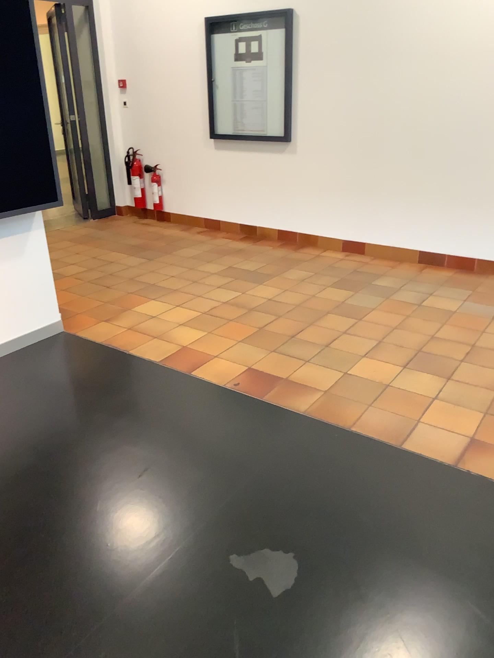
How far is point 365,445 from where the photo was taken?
2473 mm

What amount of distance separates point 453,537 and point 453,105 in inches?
141

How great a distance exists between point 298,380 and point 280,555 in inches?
49.0

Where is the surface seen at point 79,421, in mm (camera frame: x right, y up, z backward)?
(-812, -488, -2668)

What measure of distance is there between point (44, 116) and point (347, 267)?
2.82 metres

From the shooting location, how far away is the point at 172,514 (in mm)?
2082

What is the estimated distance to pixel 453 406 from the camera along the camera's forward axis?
2738 millimetres

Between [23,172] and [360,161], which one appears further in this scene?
[360,161]

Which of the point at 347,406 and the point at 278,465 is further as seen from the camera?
the point at 347,406

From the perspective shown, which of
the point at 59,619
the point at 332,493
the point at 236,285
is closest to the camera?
the point at 59,619

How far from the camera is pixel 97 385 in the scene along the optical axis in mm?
2990

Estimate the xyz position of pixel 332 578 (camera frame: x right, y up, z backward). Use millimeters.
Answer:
(283, -847, -1800)

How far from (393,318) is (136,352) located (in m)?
1.76

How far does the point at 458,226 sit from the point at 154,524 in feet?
12.4

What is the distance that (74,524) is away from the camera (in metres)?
2.04

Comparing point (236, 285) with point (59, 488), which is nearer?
point (59, 488)

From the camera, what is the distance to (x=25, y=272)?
3350 mm

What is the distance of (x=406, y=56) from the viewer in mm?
4434

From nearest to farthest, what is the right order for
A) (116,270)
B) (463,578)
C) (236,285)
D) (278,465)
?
(463,578) < (278,465) < (236,285) < (116,270)

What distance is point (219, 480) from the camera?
226 cm

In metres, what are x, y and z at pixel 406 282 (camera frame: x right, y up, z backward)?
(1.31, 0.32, -4.46)

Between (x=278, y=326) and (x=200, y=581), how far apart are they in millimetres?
2099

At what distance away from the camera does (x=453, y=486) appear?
221 centimetres
